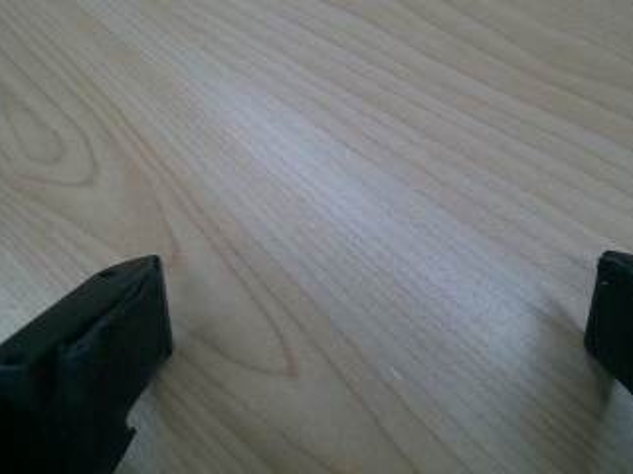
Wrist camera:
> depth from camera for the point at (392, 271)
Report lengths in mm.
roughly 101mm
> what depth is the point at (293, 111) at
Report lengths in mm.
roughly 125mm
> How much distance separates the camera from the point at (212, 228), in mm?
roughly 108mm
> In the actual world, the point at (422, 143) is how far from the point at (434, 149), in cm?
roughly 0.4cm
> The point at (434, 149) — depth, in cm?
roughly 11.7cm
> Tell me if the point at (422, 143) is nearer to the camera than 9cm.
no
